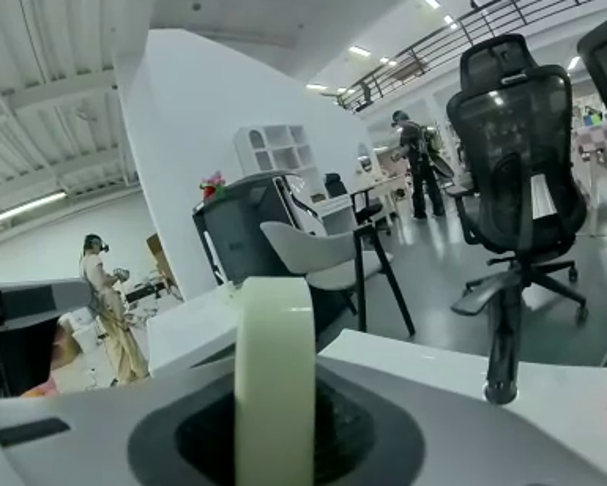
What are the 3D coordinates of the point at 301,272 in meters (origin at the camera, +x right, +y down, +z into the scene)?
(-0.006, 0.133, 1.078)

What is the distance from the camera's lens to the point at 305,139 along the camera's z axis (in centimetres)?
318.4

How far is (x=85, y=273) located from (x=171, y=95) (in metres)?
2.12

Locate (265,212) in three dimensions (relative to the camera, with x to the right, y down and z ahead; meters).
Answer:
(-0.216, -0.177, 1.346)

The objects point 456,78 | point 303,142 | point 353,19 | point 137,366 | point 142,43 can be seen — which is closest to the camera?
point 142,43

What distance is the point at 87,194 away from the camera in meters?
3.32

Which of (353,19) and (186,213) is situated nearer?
(186,213)

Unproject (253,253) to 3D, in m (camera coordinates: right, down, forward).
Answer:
(-0.283, 0.059, 1.319)

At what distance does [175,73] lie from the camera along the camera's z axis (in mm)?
2258

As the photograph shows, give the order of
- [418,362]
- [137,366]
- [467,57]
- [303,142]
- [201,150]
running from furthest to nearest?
[303,142]
[201,150]
[137,366]
[467,57]
[418,362]

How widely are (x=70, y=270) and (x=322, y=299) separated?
14.595ft

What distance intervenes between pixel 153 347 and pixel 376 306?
4.395 ft

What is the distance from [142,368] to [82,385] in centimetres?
119.4

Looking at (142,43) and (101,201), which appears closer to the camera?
(142,43)

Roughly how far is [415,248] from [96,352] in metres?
4.99

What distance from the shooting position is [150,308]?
158.8 centimetres

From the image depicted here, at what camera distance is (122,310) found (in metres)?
1.90

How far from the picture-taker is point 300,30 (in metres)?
5.65

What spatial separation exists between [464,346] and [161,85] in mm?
3443

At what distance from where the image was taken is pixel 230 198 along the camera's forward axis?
128.4cm

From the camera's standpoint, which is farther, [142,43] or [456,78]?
[456,78]

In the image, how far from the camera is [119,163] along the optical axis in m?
2.99

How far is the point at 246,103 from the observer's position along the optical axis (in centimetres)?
287.1
